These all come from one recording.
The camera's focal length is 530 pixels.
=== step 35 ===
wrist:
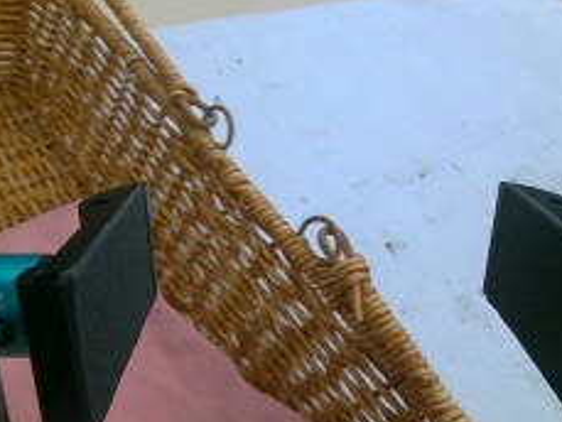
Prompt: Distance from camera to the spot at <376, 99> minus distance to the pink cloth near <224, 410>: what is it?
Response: Roughly 20.1 centimetres.

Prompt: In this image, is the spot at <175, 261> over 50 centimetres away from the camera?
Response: No.

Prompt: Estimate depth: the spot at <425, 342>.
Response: Roughly 27.7 centimetres.

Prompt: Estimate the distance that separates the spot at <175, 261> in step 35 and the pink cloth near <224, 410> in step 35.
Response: Roughly 6.9 centimetres.

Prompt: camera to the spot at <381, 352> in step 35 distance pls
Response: Roughly 17.5 centimetres.

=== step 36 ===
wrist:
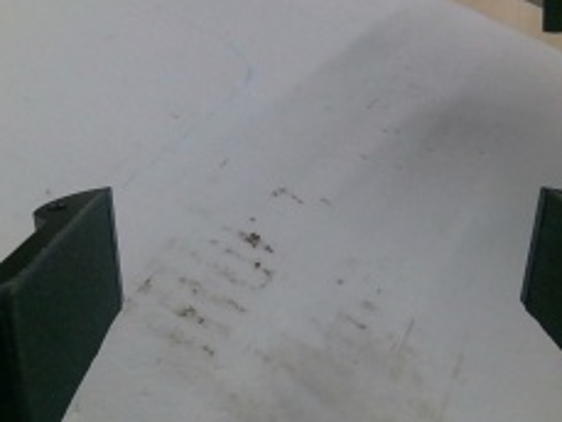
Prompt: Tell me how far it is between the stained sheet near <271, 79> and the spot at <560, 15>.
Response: Roughly 15.3 centimetres.

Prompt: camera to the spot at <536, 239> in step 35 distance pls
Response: Roughly 9.4 centimetres.

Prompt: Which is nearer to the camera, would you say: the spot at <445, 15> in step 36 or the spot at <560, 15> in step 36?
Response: The spot at <560, 15> in step 36.

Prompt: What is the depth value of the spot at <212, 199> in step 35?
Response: Roughly 21.7 centimetres.

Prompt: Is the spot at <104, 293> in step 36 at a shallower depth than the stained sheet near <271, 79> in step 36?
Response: Yes.

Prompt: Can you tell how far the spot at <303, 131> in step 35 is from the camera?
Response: Roughly 36.8 centimetres.

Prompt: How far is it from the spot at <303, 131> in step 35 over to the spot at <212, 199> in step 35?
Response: Roughly 16.5 centimetres.

